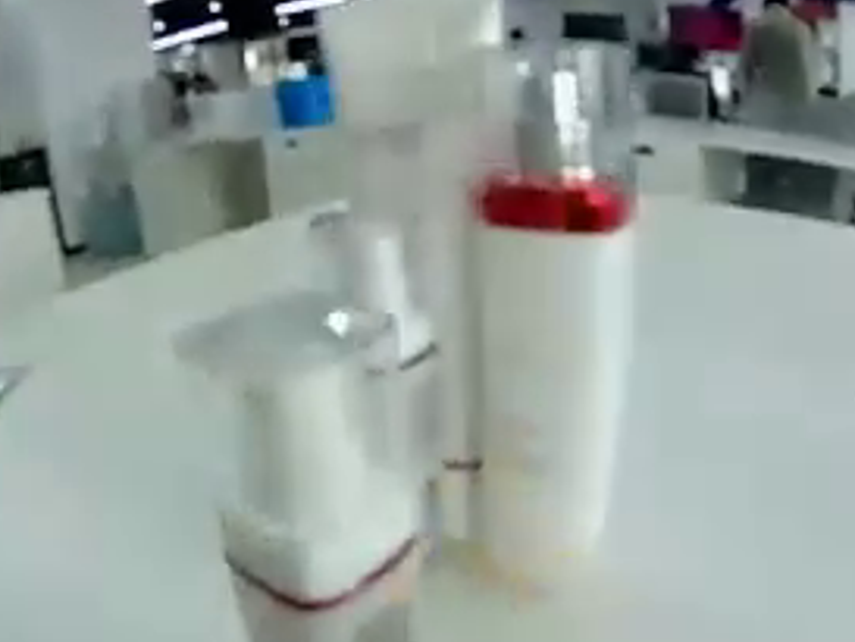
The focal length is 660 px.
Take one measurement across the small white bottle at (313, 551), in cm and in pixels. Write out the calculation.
Real size ~ 3.2 cm
Endpoints: (230, 569), (417, 529)
Size in the image = sqrt((417 - 230)**2 + (569 - 529)**2) = 191 px
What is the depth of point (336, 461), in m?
0.095
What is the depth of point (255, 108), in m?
3.086
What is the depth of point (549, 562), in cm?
19.3
